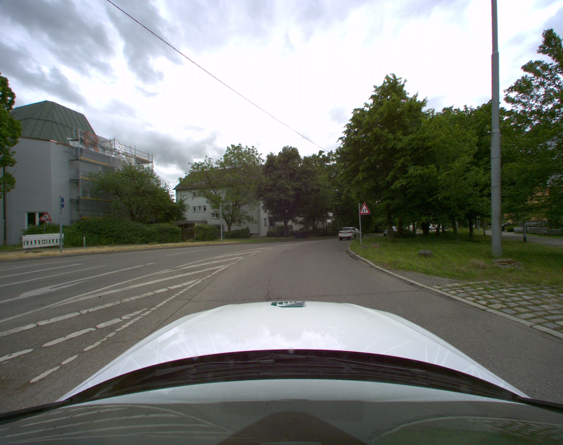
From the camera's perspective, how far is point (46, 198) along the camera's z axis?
2000 cm

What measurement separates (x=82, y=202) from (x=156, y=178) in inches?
304

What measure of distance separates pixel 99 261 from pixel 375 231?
47.9 m

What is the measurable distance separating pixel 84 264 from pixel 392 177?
15430 millimetres

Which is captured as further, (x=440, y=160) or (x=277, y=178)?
(x=277, y=178)

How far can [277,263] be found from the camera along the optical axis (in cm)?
810

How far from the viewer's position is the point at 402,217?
13660 mm

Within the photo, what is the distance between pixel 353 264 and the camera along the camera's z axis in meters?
8.05

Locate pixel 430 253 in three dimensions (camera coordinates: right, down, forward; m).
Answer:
(5.68, 1.23, 8.24)

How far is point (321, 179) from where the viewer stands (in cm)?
2862

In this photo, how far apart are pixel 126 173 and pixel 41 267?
1650 cm

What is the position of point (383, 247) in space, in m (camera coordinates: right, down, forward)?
(5.38, 1.42, 11.53)

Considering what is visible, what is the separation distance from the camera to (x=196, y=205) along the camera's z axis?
4100 centimetres

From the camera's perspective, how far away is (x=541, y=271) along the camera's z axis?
5.19 metres

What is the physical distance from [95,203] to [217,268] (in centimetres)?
2471

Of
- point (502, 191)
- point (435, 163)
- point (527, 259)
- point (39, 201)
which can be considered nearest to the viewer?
point (527, 259)

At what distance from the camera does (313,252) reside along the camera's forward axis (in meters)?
11.9

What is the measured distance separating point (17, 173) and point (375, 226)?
52.3 metres

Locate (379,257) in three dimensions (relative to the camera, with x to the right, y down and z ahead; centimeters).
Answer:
(386, 148, 866)

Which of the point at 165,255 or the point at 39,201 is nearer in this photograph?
the point at 165,255

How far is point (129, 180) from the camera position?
73.9 ft

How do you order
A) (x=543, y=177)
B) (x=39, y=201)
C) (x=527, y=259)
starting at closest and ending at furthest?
(x=527, y=259) → (x=543, y=177) → (x=39, y=201)

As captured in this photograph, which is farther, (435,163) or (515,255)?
(435,163)
